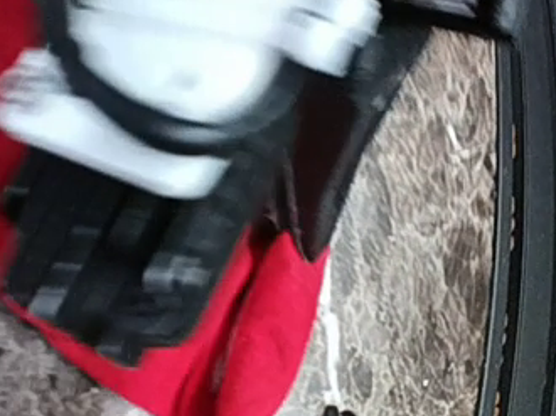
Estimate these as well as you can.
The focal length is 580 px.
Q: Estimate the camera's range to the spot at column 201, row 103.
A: 2.9 inches
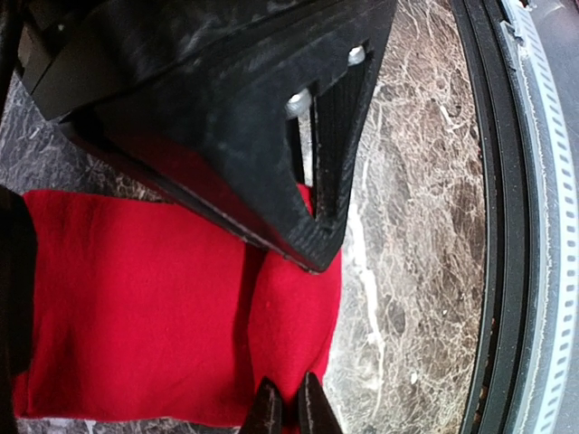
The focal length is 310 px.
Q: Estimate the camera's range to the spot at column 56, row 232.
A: 3.6 inches
